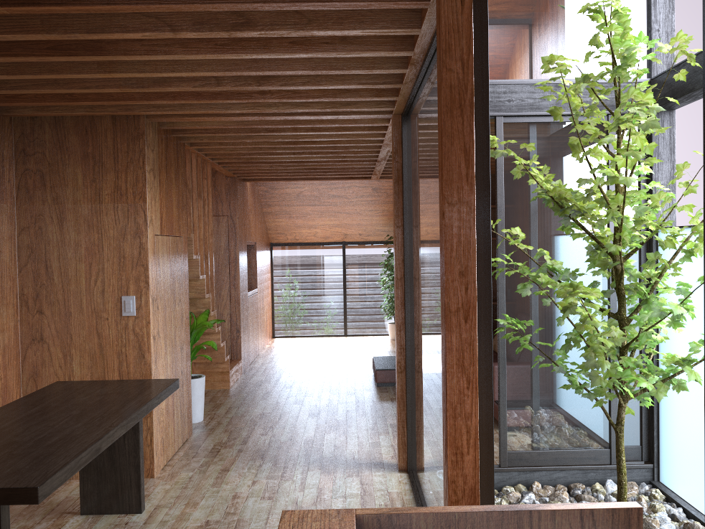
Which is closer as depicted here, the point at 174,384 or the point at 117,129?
the point at 174,384

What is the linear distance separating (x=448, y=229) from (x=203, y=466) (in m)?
3.01

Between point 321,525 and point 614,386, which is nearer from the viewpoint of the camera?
point 321,525

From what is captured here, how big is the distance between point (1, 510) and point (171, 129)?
121 inches

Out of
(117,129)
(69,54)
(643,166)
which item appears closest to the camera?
(69,54)

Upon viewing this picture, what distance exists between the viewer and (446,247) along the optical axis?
1986 millimetres

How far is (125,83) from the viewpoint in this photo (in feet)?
10.8

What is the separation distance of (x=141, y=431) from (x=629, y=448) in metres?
3.08

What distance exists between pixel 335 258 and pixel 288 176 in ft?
10.5

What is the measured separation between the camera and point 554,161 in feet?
13.4

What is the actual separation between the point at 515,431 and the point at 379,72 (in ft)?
8.08

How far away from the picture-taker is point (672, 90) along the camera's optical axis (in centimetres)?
380

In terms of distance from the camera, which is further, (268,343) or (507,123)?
(268,343)

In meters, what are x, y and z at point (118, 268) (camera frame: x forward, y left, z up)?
(4.05, 1.48, -0.02)

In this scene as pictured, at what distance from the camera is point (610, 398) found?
10.2 feet

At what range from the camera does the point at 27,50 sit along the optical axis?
9.00ft

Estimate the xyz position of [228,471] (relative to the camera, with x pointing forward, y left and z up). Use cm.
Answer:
(417, 81, -136)

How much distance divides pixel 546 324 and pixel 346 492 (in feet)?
5.42

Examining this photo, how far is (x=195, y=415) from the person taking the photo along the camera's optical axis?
5.36 meters

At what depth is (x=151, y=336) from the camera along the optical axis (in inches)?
160

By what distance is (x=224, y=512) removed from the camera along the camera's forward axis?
3.53m

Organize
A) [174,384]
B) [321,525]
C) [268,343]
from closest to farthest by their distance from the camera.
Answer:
[321,525]
[174,384]
[268,343]

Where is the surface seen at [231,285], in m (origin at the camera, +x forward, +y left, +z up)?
(7.40, 1.40, -0.24)
